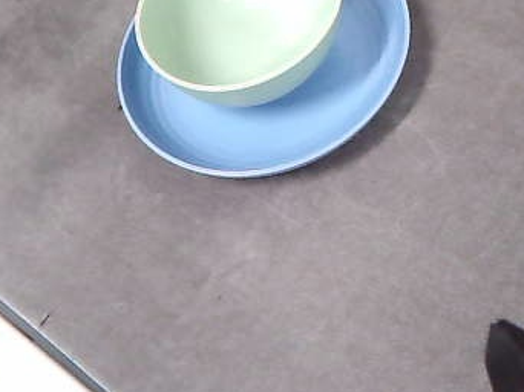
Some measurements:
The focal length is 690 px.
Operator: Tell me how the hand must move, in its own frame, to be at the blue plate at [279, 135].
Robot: 0.030 m right, 0.063 m down and 0.320 m forward
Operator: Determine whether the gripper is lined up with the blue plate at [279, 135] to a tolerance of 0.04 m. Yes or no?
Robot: no
